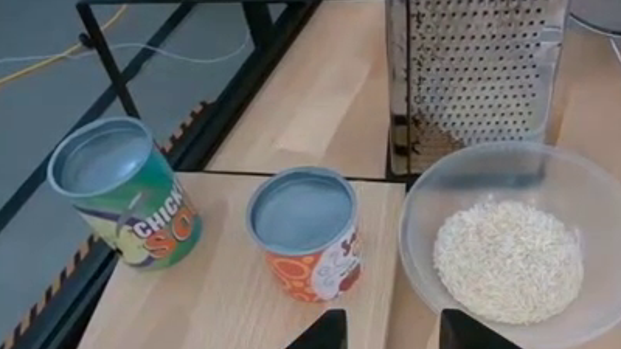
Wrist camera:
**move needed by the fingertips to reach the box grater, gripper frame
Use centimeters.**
right: 6.9 cm, up: 7.4 cm, forward: 23.5 cm

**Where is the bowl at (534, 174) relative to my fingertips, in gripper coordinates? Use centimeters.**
right: 13.2 cm, down: 2.6 cm, forward: 27.5 cm

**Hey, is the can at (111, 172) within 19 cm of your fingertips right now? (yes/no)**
no

